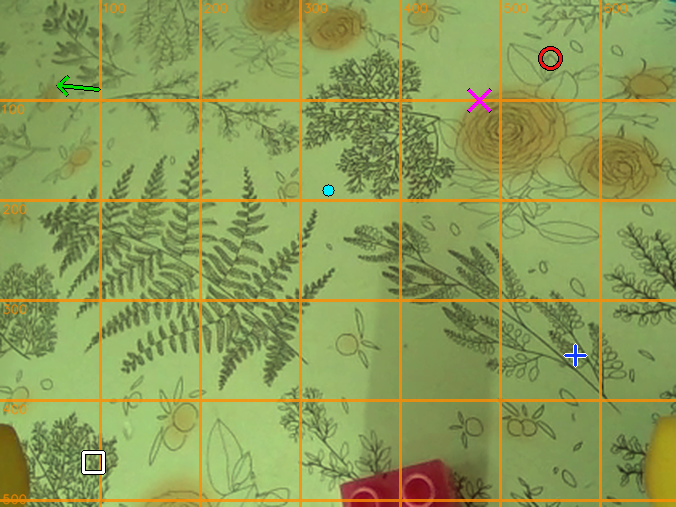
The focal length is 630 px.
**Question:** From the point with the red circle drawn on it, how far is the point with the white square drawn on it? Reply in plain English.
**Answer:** I get 240 millimeters.

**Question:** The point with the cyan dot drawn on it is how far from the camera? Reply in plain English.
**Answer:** The camera is 259 millimeters from the point with the cyan dot drawn on it.

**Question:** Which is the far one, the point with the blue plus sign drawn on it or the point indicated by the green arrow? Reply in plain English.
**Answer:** The point indicated by the green arrow is further.

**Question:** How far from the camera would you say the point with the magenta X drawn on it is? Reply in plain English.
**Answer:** Roughly 255 millimeters.

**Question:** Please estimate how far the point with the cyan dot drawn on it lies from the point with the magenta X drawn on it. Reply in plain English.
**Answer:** Close to 72 millimeters.

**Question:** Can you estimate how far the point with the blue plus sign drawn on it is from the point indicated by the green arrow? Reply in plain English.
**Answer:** That's roughly 304 millimeters.

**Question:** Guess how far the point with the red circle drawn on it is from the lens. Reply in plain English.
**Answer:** 252 millimeters.

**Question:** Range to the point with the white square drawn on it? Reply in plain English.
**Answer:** It's 240 millimeters away.

